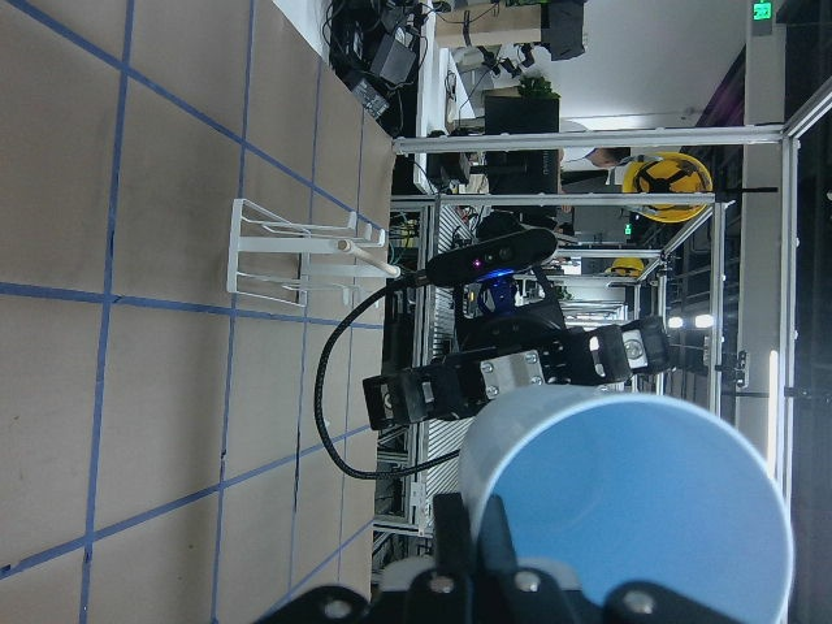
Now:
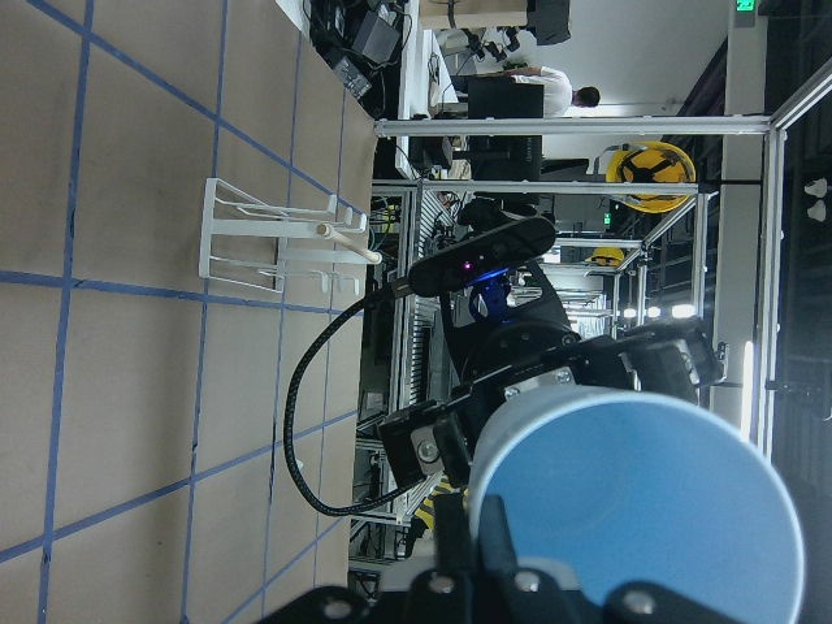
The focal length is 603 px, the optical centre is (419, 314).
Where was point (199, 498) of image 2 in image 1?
[228, 504]
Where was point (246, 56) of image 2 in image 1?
[270, 82]
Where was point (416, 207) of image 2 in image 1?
[434, 221]
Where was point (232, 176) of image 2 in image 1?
[257, 196]
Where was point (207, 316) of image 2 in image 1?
[235, 330]
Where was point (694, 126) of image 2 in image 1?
[709, 137]
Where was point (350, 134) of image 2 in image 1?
[369, 153]
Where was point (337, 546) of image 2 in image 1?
[359, 556]
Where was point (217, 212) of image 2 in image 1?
[244, 230]
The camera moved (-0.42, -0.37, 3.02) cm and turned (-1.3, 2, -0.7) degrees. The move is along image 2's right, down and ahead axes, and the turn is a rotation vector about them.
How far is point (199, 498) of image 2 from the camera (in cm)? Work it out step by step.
Match in image 1: (228, 504)
Lens distortion: small
Without the rotation = (228, 504) rotated by (1.3, -2, 0.7) degrees = (204, 489)
Disparity in y = 489 - 498 = -9 px, too small to triangulate
Depth ≈ 81.3 cm
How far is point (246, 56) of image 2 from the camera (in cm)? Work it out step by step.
Match in image 1: (270, 82)
Lens distortion: small
Without the rotation = (270, 82) rotated by (1.3, -2, 0.7) degrees = (249, 62)
Disparity in y = 62 - 56 = 6 px, too small to triangulate
Depth ≈ 86.7 cm
